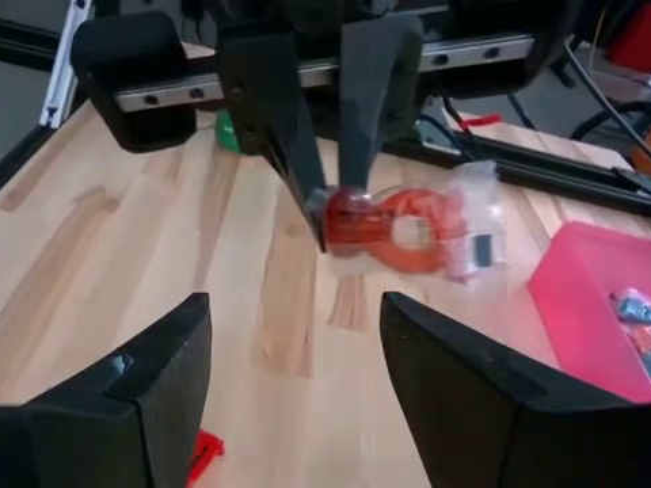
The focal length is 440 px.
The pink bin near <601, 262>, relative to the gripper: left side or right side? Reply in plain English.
Relative to the gripper, the pink bin near <601, 262> is on the right.

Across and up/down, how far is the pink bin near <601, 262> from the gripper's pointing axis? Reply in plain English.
To center the pink bin near <601, 262> on the tool axis, the gripper moves 30.1 cm right and 10.5 cm down.

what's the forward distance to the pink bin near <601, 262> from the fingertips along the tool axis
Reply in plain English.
For the fingertips to be even with the pink bin near <601, 262>, the arm must advance 27.9 cm.

